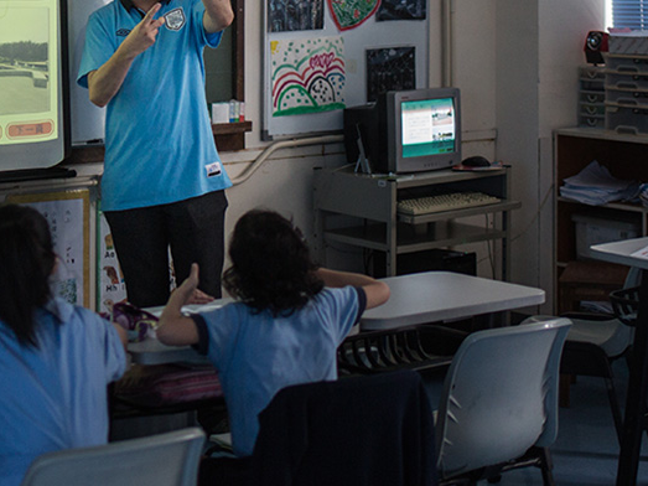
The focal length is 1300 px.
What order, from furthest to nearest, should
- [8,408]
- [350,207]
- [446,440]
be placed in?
[350,207] → [446,440] → [8,408]

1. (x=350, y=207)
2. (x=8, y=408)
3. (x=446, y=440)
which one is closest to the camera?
(x=8, y=408)

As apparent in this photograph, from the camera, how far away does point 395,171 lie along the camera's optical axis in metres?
5.55

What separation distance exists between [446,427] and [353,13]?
309 cm

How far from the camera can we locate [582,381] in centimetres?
566

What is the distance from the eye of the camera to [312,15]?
5.62 metres

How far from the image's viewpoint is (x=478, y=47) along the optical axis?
637 cm

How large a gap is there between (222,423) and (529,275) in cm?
308

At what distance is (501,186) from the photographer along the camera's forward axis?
5.87 metres

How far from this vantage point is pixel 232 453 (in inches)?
122

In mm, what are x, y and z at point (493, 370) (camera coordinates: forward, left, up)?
(3057, -385, -289)

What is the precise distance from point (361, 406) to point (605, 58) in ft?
13.2

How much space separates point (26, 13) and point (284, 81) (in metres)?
1.32

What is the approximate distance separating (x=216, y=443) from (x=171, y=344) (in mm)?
474

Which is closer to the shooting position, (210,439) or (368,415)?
(368,415)

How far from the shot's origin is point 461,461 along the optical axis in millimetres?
3126

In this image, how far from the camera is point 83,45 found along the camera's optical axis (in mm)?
4785

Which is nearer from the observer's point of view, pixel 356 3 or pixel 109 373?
pixel 109 373

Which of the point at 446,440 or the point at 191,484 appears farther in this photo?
the point at 446,440

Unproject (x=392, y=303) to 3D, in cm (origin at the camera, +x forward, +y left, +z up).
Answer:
(333, -17, -15)

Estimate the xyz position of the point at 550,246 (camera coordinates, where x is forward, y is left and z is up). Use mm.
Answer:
(6350, -1072, -11)

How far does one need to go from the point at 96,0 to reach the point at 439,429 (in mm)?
2496

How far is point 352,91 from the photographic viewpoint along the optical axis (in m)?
5.87
